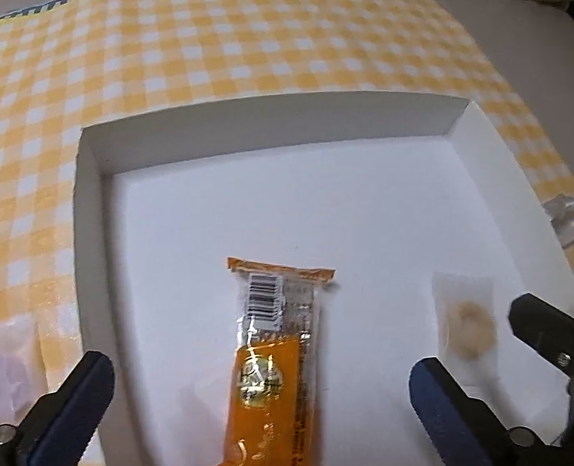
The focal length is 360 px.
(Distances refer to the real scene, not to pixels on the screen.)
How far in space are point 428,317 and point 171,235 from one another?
17.0 centimetres

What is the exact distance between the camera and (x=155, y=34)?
12.23 inches

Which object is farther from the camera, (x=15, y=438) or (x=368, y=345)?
(x=368, y=345)

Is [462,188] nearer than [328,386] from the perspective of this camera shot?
No

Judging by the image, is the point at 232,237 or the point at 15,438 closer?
the point at 15,438

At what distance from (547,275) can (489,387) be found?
3.98 inches

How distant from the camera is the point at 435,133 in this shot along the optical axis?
11.55 inches

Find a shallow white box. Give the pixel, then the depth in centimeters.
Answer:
(260, 116), 23.2 centimeters

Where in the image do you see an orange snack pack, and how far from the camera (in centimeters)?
[274,373], 16.0 centimeters

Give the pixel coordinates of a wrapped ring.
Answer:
[2,373]

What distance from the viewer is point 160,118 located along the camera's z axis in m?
0.206

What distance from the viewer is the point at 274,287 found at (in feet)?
0.598

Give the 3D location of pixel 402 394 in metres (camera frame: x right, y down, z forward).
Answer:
(0.069, 0.094, 0.194)

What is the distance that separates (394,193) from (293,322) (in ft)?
0.446

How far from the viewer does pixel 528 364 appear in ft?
0.707

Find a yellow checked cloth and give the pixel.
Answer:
[201, 40]

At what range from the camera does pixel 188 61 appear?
29.7cm

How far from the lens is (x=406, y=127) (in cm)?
27.9

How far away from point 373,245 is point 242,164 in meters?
0.104

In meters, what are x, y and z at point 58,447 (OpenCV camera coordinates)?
(-0.053, 0.051, 0.063)

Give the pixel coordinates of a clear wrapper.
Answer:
(465, 321)

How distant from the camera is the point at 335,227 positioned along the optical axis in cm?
23.8
